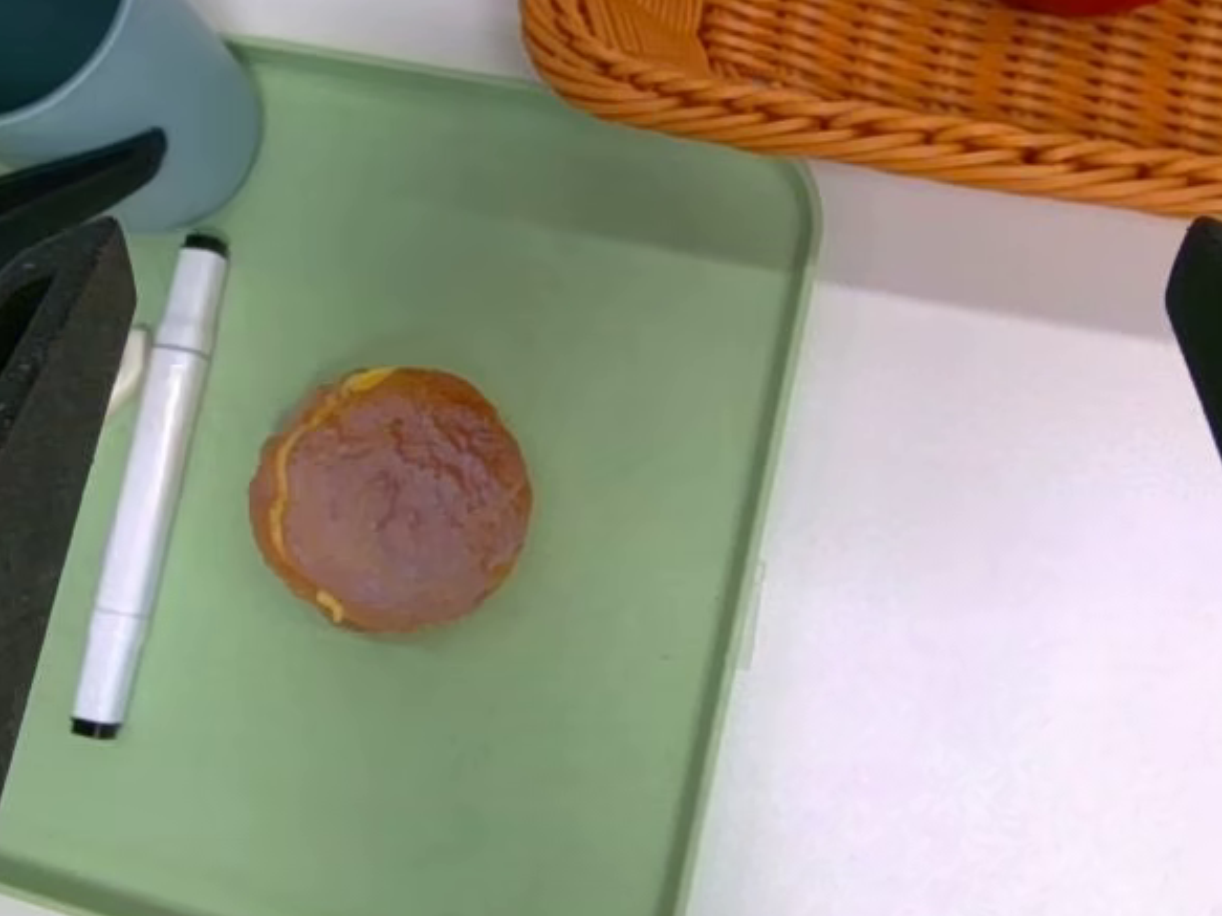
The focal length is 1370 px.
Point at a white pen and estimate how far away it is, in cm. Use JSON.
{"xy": [177, 363], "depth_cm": 41.9}
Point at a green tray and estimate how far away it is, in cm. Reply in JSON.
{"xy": [382, 814], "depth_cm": 38.8}
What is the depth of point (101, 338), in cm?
11.3
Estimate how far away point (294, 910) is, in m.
0.385
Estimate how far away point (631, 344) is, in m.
0.412
